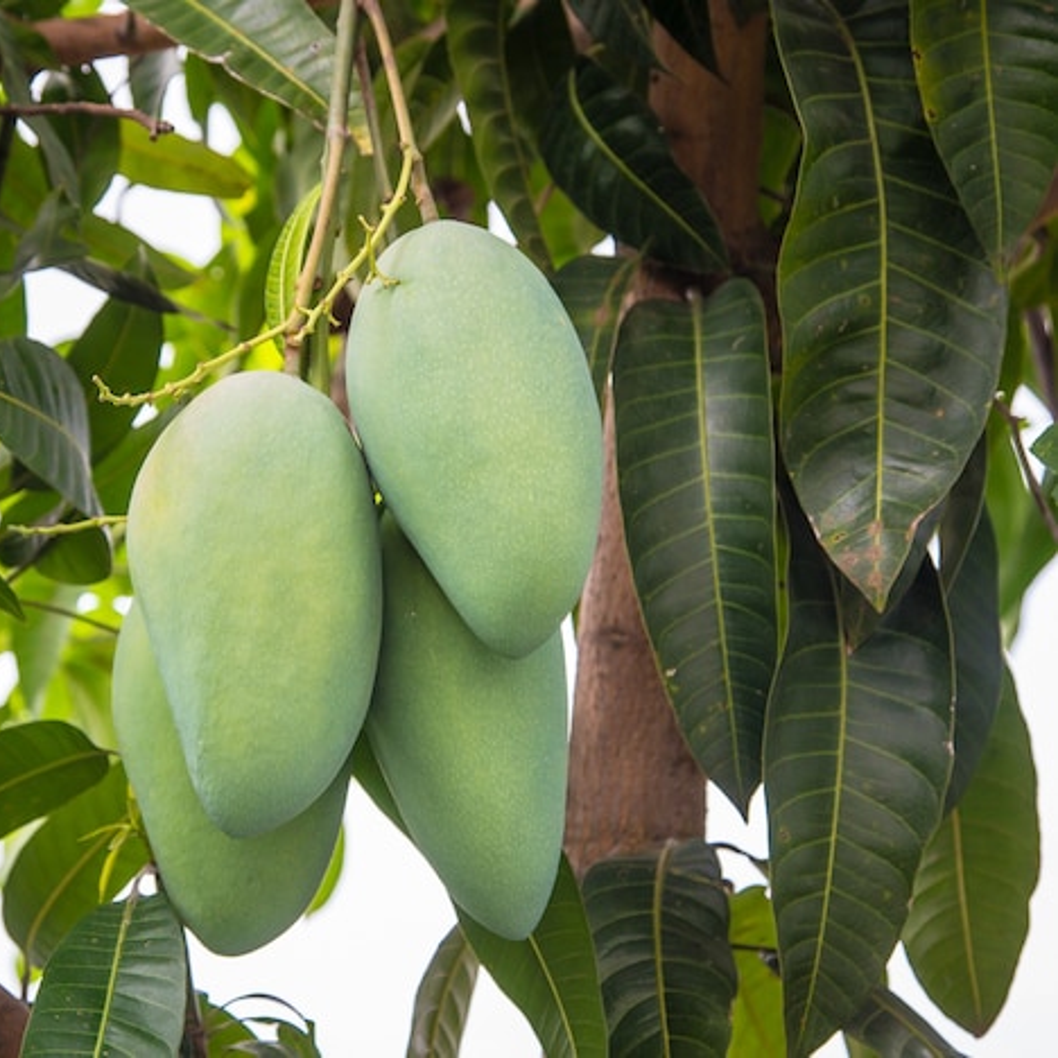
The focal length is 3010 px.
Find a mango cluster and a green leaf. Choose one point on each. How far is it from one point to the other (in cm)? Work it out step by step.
Mango cluster: at (365, 602), depth: about 85.3 cm
Green leaf: at (701, 516), depth: about 110.4 cm
Gap in the image plane: about 12.7 cm
Depth gap = 110.4 - 85.3 = 25.1 cm
Distance = sqrt(gap in the image plane^2 + depth gap^2) = sqrt(12.7^2 + 25.1^2) = 28.1 cm
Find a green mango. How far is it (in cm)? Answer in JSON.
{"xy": [258, 593], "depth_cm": 83.7}
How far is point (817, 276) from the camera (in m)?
1.071
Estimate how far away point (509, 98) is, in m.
1.296
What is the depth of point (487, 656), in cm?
87.8
